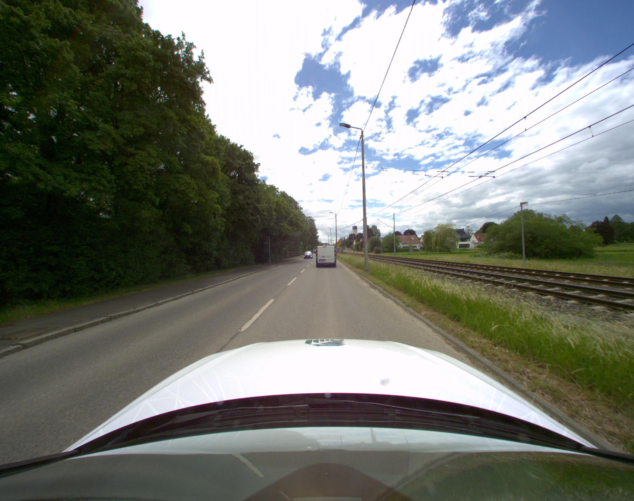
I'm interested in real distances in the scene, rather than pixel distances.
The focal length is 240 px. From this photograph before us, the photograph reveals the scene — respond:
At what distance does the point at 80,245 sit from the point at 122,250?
1755 millimetres

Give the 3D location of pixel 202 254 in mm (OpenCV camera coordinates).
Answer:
(-9256, 401, 18395)

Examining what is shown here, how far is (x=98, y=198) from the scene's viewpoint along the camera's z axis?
7.63m

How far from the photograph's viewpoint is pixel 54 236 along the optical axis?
9201mm

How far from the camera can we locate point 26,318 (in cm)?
594

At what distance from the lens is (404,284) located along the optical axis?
809 centimetres

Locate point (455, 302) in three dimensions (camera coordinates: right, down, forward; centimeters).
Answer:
(290, 114, 514)

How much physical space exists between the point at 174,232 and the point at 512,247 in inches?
1998

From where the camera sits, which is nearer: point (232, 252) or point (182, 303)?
point (182, 303)

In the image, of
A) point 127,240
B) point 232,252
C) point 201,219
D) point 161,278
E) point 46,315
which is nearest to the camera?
point 46,315

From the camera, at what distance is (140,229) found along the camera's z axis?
11.3m

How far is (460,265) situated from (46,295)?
2490 cm

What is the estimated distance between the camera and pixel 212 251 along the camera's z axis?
59.0 feet

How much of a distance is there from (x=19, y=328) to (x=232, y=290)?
217 inches

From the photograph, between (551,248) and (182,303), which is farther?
(551,248)

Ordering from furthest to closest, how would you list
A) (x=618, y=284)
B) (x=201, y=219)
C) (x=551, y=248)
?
(x=551, y=248) → (x=201, y=219) → (x=618, y=284)

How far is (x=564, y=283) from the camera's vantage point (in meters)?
8.40

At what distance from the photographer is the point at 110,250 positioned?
10.7 meters

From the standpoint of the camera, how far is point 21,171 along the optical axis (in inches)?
241

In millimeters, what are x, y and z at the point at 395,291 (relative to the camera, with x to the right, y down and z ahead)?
(2529, 1434, 8121)

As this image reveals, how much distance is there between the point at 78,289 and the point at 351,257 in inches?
744

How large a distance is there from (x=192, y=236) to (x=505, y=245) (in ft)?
156

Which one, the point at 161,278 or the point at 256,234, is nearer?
the point at 161,278
